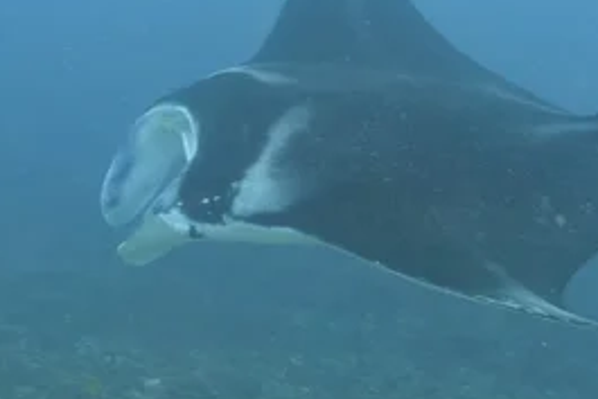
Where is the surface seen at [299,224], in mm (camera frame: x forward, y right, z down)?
(4695, 7, 125)

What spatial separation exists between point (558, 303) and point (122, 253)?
247cm

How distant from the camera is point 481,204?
5239mm

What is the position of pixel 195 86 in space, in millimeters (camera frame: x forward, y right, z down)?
(5874, -645, -716)

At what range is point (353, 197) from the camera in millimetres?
4967

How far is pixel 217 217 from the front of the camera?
4.78 m

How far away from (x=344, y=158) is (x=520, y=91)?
2512 mm

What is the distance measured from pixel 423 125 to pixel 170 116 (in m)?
1.55

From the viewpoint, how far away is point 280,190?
4964mm

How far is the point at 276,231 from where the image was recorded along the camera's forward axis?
4698mm

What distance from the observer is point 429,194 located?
513 centimetres

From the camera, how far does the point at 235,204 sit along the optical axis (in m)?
4.84

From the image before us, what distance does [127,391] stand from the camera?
10179 millimetres

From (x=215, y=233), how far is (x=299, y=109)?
3.58ft

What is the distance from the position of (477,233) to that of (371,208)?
618mm

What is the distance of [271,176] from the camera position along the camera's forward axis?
16.5ft

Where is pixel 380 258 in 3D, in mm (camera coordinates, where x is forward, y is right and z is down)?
(4500, 405, 289)
